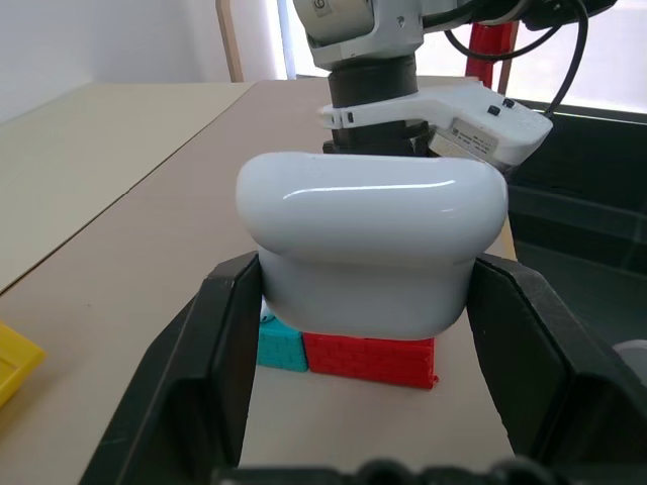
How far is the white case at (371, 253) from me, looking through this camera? Somewhere near 8.1 centimeters.
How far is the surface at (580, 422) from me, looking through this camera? Somewhere near 6.3 centimeters.
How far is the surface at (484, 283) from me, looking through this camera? Somewhere near 8.8 centimeters.
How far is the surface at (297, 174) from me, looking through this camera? Somewhere near 8.2 centimeters.
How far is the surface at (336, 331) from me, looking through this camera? Somewhere near 9.9 centimeters.
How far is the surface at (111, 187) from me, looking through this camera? Somewhere near 45.2 centimeters.
